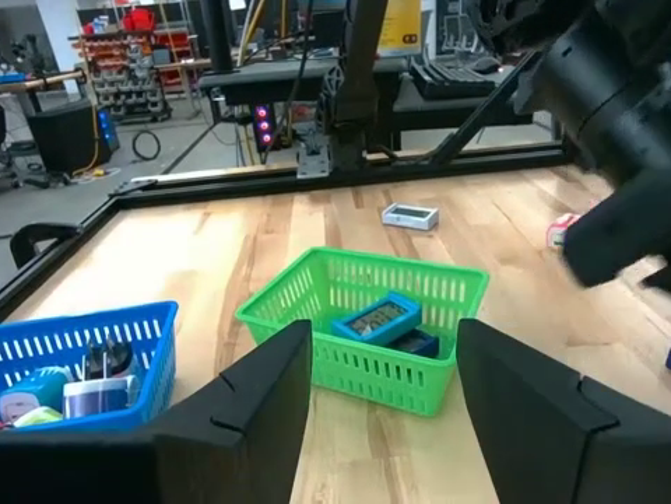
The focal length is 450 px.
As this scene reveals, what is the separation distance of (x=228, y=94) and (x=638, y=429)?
3.580 feet

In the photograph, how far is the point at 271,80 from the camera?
1.007 meters

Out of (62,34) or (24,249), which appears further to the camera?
(62,34)

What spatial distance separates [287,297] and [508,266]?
22.5 centimetres

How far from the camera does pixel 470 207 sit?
58.1 centimetres

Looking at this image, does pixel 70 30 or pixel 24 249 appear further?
pixel 70 30

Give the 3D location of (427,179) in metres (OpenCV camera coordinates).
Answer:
(0.140, -0.110, 0.690)

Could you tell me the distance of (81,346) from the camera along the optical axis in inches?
13.11

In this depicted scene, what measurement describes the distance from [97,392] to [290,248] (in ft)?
0.963

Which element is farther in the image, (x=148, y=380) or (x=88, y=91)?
(x=88, y=91)

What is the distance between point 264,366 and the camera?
0.257 feet

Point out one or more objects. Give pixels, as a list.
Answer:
- green tray [365,336]

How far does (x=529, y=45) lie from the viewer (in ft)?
0.902

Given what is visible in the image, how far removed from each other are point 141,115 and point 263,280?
16.782 feet

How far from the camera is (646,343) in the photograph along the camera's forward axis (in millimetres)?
322

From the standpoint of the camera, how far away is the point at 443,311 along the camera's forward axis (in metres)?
0.347

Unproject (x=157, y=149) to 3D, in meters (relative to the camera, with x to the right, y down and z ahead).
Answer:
(-1.638, -0.946, 4.209)

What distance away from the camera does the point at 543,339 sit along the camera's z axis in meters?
0.338
